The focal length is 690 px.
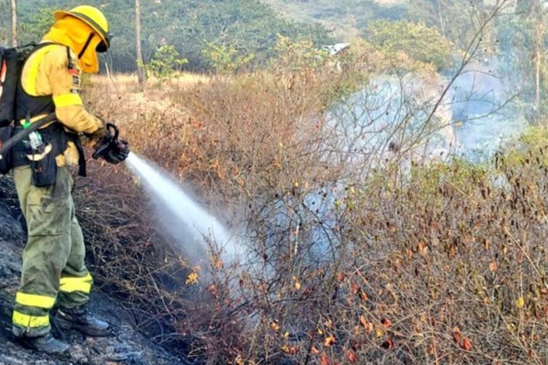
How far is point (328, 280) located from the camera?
15.4ft

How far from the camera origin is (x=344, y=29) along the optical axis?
4211 centimetres

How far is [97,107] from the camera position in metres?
9.10

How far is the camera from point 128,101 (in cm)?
1109

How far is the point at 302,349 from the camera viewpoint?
4272 mm

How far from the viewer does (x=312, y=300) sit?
464 cm

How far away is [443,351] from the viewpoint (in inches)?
138

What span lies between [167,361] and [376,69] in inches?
333

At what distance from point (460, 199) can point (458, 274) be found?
1.02 metres

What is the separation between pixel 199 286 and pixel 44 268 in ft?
5.74

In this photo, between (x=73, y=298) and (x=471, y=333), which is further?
(x=73, y=298)

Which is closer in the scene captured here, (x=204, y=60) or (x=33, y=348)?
(x=33, y=348)

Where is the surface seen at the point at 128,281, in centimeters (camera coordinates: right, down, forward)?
(-107, 73, 513)

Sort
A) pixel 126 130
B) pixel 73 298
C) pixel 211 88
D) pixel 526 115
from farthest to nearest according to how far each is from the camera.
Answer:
pixel 526 115
pixel 211 88
pixel 126 130
pixel 73 298

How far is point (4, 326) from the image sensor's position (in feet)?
13.3

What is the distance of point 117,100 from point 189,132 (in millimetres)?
3242

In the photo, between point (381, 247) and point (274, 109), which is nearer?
point (381, 247)

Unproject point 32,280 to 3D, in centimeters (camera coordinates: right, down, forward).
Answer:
(-130, 53, 377)

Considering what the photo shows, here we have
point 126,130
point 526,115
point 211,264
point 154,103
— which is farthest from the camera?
point 526,115

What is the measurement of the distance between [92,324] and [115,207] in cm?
170

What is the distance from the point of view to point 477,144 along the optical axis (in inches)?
772

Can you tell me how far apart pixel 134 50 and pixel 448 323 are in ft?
75.9

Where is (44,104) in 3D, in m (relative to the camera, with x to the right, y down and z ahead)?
(-1.25, -0.42, 3.79)
